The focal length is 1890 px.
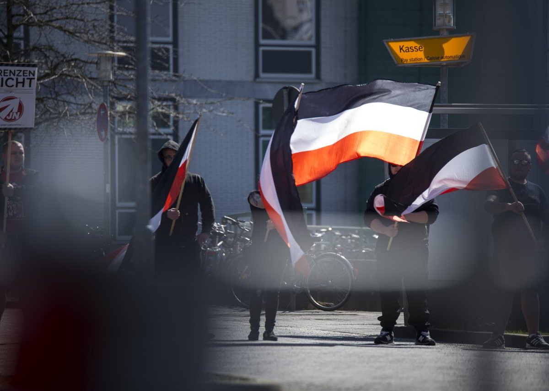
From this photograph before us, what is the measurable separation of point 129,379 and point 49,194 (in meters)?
4.49

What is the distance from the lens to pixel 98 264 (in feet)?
51.2

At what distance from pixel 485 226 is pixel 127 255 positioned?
172 inches

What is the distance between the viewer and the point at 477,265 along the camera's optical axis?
19.4 meters

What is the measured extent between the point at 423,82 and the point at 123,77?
6.63m

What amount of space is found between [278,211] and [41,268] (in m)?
2.08

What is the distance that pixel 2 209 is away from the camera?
16.3 m

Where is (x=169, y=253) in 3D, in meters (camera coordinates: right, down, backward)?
(-0.97, 0.53, -17.39)

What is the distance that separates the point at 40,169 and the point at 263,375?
27355 mm

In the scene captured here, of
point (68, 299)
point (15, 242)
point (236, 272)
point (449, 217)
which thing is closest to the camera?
point (68, 299)

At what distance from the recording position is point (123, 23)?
40.3m

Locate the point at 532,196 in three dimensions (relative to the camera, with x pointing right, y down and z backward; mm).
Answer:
(2327, 8, -17047)

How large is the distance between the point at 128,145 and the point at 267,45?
12.1ft

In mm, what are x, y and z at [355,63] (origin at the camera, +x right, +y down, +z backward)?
(1767, -2893, -41312)

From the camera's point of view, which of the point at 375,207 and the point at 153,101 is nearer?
the point at 375,207

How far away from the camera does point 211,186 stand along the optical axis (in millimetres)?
40719

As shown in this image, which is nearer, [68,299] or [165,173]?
[68,299]

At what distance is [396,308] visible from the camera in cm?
1698

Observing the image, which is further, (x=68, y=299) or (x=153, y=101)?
(x=153, y=101)

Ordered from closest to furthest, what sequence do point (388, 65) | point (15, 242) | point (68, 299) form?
point (68, 299) → point (15, 242) → point (388, 65)

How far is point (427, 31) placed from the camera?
40.8 metres

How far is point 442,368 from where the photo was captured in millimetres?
13289

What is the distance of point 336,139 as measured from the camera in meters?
17.9
